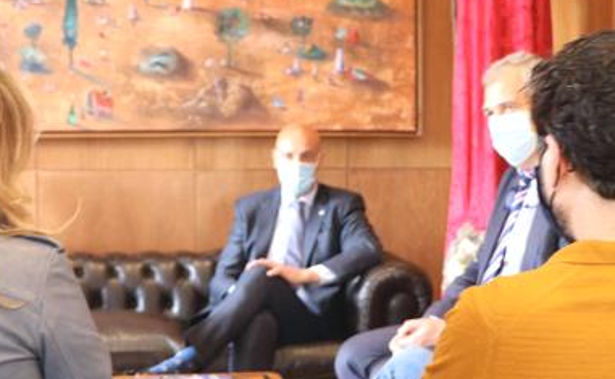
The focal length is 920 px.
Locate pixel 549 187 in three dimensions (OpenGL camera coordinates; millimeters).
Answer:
(343, 2, -1300)

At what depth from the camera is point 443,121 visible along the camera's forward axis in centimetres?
506

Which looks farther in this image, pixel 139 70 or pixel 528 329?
pixel 139 70

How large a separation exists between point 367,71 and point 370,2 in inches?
14.7

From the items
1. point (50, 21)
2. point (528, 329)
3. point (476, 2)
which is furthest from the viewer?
point (50, 21)

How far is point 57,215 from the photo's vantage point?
485cm

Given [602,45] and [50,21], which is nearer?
[602,45]

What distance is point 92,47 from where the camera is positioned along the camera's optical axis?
188 inches

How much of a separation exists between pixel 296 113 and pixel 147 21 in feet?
3.00

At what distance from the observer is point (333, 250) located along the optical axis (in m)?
4.31

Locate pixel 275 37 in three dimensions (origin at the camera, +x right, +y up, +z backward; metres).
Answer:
(-0.17, 0.81, -4.88)

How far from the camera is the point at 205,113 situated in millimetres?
4840

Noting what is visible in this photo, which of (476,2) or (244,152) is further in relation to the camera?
(244,152)

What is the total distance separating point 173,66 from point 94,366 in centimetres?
358

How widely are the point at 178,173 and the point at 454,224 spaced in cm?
158

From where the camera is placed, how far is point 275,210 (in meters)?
4.40

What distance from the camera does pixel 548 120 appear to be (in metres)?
1.27

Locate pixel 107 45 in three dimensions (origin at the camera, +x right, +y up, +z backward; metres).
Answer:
(-1.04, 0.75, -4.77)

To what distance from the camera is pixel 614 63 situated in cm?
121

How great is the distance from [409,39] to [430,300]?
1616 millimetres

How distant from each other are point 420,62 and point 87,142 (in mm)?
1838

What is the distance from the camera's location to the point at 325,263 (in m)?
4.12

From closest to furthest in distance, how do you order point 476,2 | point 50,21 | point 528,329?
1. point 528,329
2. point 476,2
3. point 50,21
